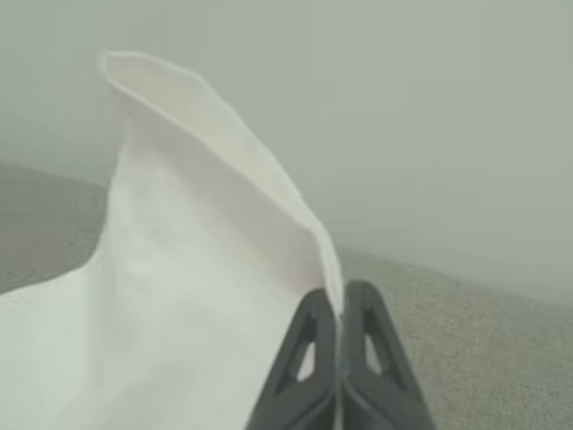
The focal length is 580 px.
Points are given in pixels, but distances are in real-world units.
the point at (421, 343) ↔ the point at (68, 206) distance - 19.8 cm
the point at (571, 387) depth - 22.5 cm
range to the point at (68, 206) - 31.8 cm
